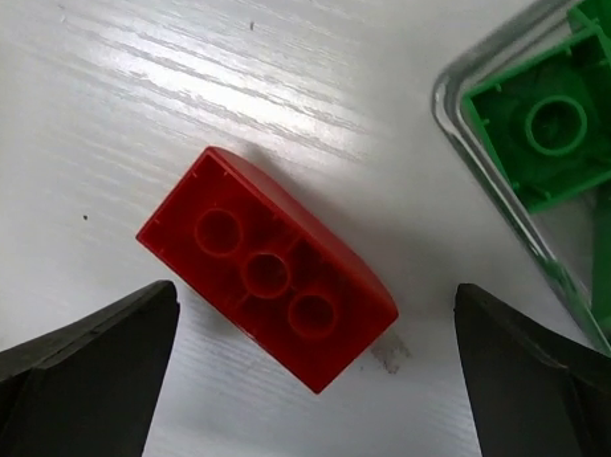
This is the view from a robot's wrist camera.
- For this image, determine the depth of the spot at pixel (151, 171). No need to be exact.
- approx. 6 in
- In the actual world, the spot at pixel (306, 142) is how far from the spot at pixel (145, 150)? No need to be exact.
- approx. 2 in
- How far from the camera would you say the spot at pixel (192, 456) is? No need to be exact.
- approx. 7 in
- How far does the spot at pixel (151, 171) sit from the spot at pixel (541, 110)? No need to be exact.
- approx. 4 in
